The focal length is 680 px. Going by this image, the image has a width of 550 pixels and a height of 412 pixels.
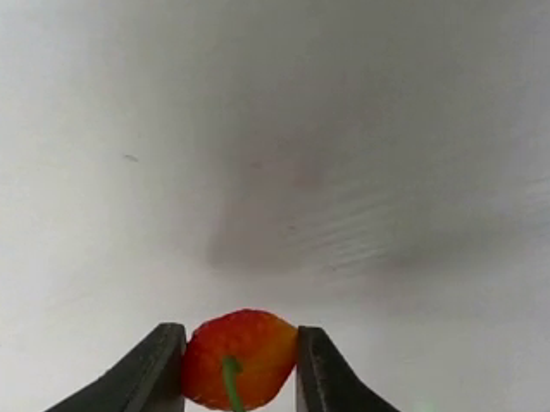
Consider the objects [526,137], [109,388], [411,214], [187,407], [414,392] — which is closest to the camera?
[109,388]

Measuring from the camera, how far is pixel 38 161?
14.1 centimetres

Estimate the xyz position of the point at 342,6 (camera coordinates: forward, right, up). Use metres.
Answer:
(0.105, 0.010, 0.030)

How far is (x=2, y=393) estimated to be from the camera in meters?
0.253

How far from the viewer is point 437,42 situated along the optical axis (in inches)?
4.28

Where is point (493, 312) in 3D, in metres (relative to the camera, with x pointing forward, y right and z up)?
(0.170, 0.055, -0.027)

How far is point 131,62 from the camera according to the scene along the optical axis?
0.118 m

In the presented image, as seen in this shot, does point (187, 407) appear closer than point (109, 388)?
No

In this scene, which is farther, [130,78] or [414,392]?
[414,392]

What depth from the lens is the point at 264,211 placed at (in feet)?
0.481

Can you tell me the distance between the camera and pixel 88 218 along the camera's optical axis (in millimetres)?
155

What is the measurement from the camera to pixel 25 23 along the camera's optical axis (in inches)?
4.46

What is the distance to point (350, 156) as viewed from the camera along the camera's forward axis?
0.428 ft

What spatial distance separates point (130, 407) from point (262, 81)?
59 millimetres

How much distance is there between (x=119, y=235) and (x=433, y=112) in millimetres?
79

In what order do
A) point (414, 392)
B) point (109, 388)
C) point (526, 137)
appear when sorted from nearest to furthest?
point (109, 388) < point (526, 137) < point (414, 392)

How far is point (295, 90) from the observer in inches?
4.69

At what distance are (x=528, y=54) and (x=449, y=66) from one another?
0.012 m

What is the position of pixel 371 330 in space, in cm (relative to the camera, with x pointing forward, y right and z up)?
(18.3, 2.6, -3.4)

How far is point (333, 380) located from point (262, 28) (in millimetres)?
57

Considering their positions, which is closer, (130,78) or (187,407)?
(130,78)

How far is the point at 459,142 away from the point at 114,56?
0.206ft

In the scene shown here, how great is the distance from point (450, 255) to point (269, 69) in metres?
0.064
